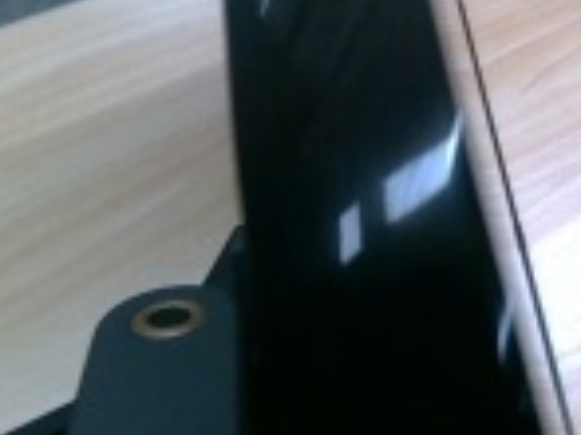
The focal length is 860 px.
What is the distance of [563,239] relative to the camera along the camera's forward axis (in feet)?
1.176

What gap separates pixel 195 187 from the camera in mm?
377

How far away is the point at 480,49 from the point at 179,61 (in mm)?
141

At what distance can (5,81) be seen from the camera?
0.405 m

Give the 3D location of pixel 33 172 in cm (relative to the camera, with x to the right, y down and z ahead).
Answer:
(-10.3, -2.0, 38.4)

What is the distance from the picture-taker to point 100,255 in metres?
0.365

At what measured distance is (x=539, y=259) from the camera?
0.355m

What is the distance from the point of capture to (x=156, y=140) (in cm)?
38.8

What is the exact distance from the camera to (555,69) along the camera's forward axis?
40.1 cm

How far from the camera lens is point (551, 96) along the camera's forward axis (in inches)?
15.44

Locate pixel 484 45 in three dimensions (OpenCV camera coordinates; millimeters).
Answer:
(95, -84, 408)

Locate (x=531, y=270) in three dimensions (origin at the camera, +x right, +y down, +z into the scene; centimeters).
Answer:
(10.2, 2.3, 35.3)

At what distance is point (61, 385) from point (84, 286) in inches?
1.53

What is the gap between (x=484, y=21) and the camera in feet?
1.359
